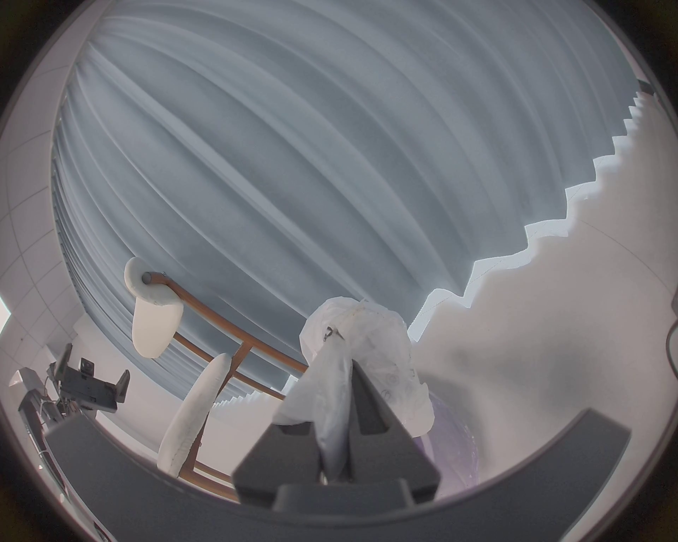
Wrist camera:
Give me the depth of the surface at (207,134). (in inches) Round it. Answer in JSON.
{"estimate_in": 12}

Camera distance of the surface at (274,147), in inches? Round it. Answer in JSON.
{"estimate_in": 15}

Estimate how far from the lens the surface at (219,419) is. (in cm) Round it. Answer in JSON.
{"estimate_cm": 118}

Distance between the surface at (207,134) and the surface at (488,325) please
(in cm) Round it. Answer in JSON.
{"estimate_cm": 82}

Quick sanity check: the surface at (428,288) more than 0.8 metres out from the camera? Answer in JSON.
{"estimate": false}

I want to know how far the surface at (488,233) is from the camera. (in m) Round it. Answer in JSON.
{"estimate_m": 0.40}

